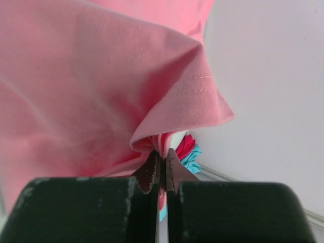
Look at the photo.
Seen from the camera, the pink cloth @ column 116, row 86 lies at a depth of 0.194 m.
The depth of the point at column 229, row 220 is 0.036 m.
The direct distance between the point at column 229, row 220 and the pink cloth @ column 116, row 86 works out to 0.177 m.
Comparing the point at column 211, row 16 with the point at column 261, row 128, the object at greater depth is the point at column 261, row 128.
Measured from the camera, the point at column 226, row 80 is 0.558 m away.
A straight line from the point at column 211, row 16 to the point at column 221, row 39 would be 0.061 m long.
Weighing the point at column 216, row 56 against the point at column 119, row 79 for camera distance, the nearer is the point at column 119, row 79.
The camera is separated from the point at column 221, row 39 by 0.507 m.
